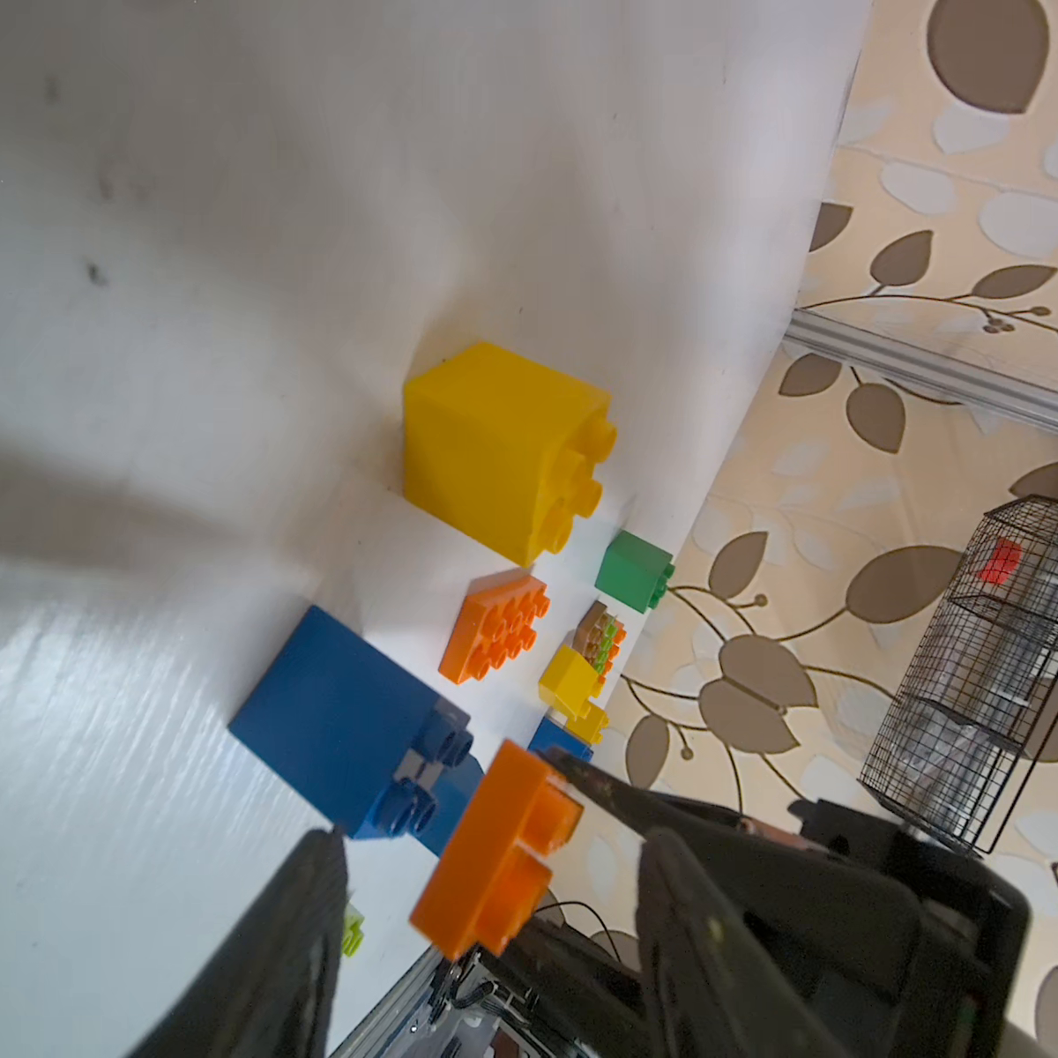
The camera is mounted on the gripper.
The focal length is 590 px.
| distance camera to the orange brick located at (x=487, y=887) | 12 centimeters |
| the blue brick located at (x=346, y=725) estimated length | 5 centimeters |
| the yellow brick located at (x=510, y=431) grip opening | 5 centimeters |
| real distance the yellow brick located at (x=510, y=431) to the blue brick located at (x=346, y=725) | 7 centimeters |
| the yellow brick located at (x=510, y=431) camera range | 12 centimeters |
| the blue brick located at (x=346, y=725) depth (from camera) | 13 centimeters |
